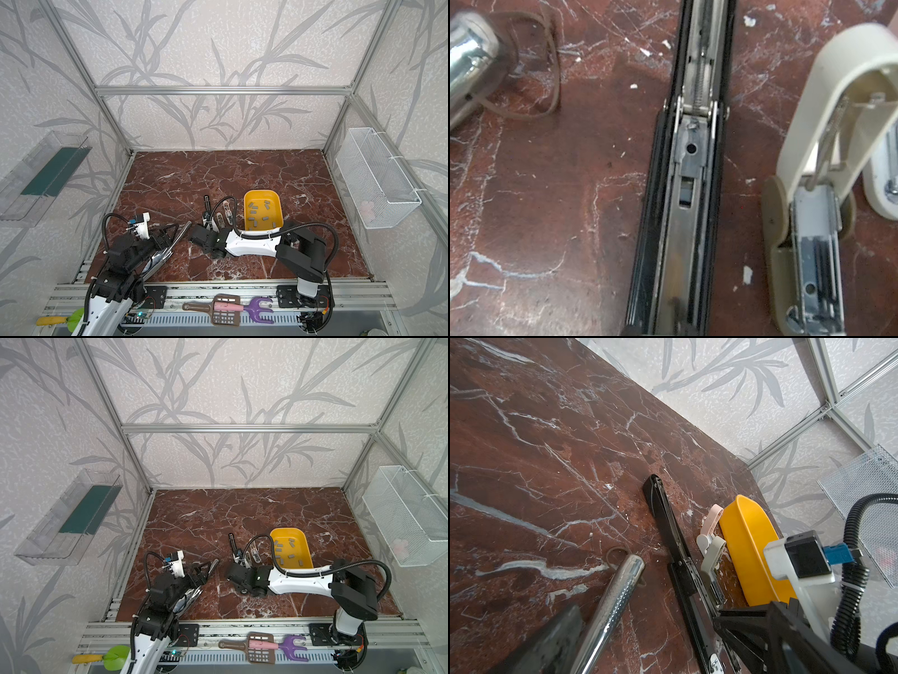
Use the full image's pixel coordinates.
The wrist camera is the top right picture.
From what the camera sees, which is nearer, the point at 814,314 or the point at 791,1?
the point at 814,314

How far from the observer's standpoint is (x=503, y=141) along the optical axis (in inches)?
5.63

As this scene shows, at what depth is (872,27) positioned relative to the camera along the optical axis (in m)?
0.085

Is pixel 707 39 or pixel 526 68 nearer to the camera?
pixel 707 39

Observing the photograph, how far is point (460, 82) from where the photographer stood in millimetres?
115

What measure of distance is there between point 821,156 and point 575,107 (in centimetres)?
10.8

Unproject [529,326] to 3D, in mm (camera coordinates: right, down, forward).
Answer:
(-65, 66, 134)

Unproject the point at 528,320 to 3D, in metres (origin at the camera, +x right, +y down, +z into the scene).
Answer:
(-0.066, 0.064, 0.134)

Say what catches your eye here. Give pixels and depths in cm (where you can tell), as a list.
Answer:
- long black stapler [695,125]: 11.9 cm
- beige stapler [839,153]: 10.8 cm
- thin rubber band [537,78]

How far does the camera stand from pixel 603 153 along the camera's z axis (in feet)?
0.472

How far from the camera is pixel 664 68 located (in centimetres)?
14.9

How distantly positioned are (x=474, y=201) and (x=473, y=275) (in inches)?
1.24

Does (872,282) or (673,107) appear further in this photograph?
(872,282)

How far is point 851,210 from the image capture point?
0.387 feet

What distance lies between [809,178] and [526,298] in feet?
0.424

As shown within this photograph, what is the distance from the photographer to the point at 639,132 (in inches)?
5.72

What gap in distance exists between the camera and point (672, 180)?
116mm

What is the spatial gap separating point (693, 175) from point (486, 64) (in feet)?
0.298
